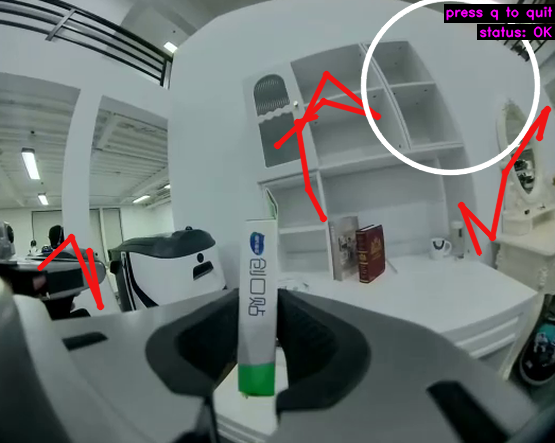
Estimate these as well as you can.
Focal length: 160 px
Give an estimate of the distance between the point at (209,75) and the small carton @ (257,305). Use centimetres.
194.1 cm
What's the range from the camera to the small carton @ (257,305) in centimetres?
9.6 cm
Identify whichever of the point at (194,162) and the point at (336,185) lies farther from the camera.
the point at (194,162)
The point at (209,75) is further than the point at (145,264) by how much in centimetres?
50.9 cm
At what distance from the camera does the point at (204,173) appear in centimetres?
125.7 cm
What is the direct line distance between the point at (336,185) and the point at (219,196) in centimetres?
87.6 cm
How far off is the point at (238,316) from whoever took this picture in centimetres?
9.4 cm
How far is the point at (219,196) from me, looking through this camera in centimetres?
122.1 cm
